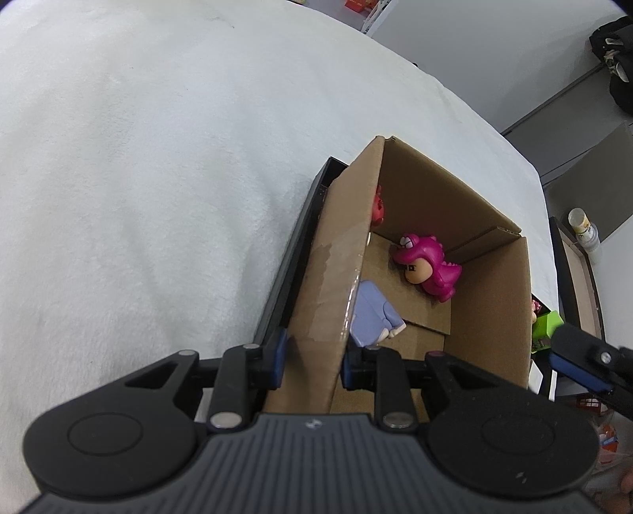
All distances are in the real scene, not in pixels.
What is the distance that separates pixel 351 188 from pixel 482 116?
163.0 centimetres

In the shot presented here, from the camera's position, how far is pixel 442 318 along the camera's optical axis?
249 millimetres

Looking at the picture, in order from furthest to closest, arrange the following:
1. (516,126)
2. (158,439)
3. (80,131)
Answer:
1. (516,126)
2. (80,131)
3. (158,439)

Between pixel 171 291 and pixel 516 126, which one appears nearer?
pixel 171 291

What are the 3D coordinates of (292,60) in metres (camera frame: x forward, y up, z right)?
(0.305, 0.256, -0.025)

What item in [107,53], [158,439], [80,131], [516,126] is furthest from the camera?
[516,126]

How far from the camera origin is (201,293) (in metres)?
0.187

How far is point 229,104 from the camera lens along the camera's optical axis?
0.246m

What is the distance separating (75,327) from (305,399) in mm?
155

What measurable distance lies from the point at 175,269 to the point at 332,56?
1.169 ft

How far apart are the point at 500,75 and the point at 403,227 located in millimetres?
1470

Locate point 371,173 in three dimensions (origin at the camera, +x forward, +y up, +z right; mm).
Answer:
(147, 48, 30)

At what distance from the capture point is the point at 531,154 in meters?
1.083

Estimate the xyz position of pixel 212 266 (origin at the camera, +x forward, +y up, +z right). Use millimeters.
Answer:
(196, -1, -69)

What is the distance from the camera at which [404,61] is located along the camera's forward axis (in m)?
0.425

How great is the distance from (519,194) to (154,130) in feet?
1.867

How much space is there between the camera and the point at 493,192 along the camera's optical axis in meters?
0.393

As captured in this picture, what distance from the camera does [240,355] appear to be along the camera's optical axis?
94mm

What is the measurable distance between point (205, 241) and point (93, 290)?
88mm

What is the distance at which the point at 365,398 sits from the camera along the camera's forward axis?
0.611ft

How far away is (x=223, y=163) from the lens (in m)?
0.224

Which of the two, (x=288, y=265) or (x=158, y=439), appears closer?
(x=158, y=439)

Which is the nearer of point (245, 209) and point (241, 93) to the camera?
point (245, 209)
